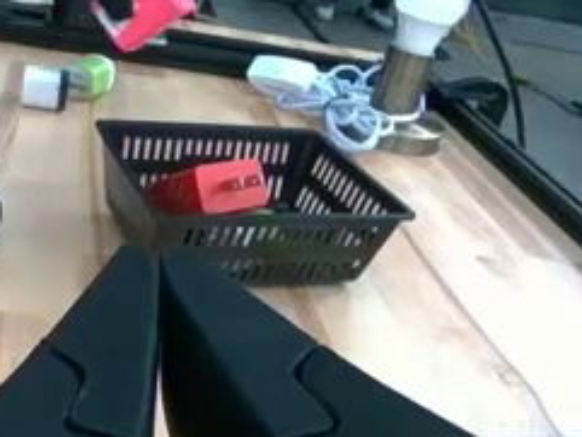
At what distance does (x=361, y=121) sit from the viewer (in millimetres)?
673

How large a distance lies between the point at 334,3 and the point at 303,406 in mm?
4560

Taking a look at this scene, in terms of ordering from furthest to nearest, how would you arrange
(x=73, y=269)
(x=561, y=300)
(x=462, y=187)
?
(x=462, y=187) → (x=561, y=300) → (x=73, y=269)

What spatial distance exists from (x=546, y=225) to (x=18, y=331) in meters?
0.42

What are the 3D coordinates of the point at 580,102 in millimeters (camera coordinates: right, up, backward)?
(1407, 592, -4343)

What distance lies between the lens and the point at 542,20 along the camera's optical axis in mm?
4755

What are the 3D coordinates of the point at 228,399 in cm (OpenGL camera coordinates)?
(-0.6, -1.6, -7.3)

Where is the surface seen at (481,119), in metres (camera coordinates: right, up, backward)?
(0.173, 0.095, -0.796)

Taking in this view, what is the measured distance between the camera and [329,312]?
44.8cm

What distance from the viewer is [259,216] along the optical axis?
417mm

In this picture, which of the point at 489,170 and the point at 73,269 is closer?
the point at 73,269

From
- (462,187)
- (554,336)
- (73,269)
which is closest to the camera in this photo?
(73,269)

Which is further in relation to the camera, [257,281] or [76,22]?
[76,22]

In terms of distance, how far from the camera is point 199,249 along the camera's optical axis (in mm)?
411

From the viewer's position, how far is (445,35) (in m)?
0.68

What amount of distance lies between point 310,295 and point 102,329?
0.38 m

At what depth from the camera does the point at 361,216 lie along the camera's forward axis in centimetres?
44.9

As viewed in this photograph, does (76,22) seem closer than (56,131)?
No

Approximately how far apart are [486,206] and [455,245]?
0.296 feet

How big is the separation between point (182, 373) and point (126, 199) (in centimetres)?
34.4

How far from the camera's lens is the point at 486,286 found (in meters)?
0.53

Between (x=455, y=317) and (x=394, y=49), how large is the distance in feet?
0.94

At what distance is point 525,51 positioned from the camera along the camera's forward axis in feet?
15.47
